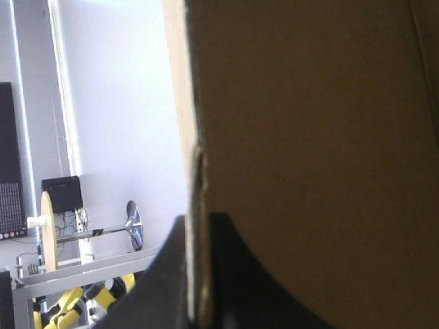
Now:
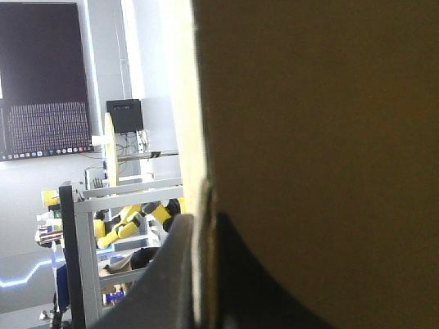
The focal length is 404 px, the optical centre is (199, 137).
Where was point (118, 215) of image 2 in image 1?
[56, 304]
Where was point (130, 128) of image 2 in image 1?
[68, 207]
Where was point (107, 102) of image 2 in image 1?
[43, 181]
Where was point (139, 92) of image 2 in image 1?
[78, 169]
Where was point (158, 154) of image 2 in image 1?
[100, 231]
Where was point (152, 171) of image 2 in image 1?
[93, 252]
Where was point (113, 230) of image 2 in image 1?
[51, 321]
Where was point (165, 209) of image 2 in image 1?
[110, 291]
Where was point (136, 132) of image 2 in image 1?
[74, 211]
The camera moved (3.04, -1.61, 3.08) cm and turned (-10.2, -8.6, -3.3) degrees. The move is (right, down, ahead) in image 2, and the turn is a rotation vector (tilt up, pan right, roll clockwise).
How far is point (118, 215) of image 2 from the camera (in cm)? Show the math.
In image 1: (56, 304)
Lens distortion: small
Corrected for the turn = (56, 304) rotated by (10.2, 8.6, 3.3) degrees = (120, 214)
Disparity in x = 120 − 118 = 2 px, too small to triangulate
Depth ≈ 362.9 cm
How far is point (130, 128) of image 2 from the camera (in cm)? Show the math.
In image 1: (68, 207)
Lens distortion: small
Corrected for the turn = (68, 207) rotated by (10.2, 8.6, 3.3) degrees = (132, 128)
Disparity in x = 132 − 130 = 2 px, too small to triangulate
Depth ≈ 462.9 cm
